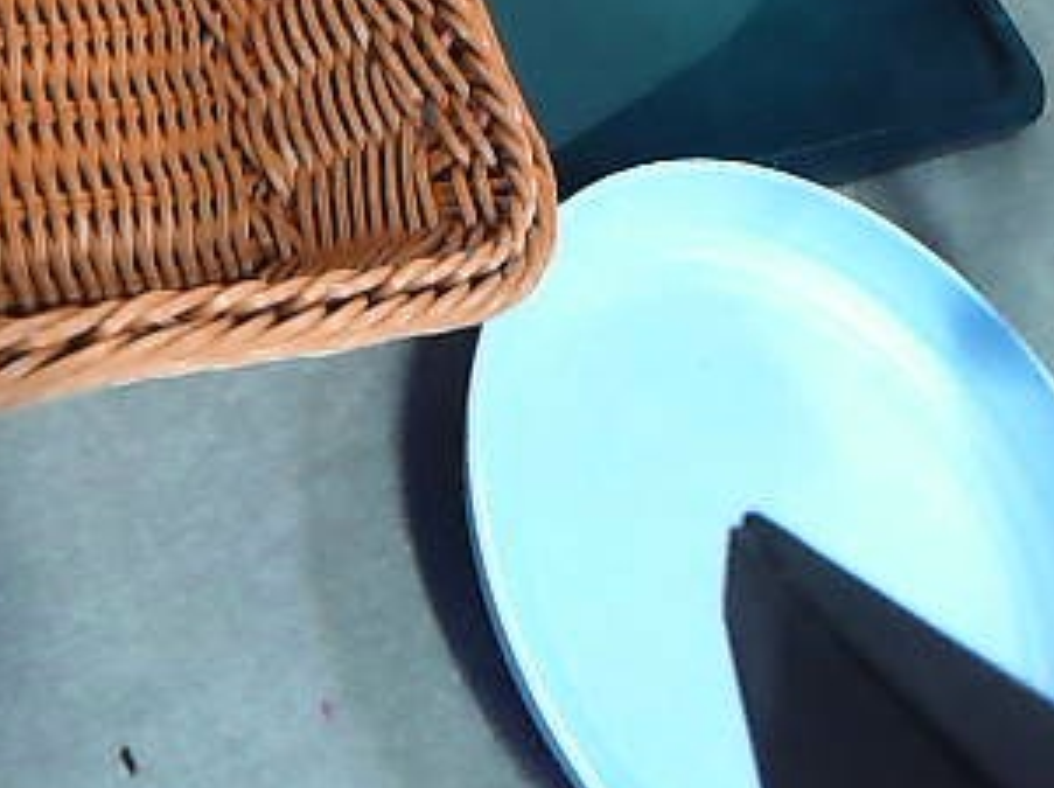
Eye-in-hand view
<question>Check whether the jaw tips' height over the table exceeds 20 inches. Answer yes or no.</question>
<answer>No</answer>
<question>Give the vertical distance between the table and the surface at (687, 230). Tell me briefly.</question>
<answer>Its height is 0.6 inches.</answer>
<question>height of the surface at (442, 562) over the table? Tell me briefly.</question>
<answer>Its height is 0.0 inches.</answer>
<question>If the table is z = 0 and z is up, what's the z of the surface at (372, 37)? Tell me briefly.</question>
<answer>It's 1.9 inches up.</answer>
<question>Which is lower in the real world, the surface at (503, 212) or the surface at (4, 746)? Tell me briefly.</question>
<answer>It's the surface at (4, 746).</answer>
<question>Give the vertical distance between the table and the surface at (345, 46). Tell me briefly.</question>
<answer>It's 1.6 inches up.</answer>
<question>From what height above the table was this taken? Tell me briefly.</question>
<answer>The camera is at 11.9 inches.</answer>
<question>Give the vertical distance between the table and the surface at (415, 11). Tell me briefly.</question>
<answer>Its height is 2.3 inches.</answer>
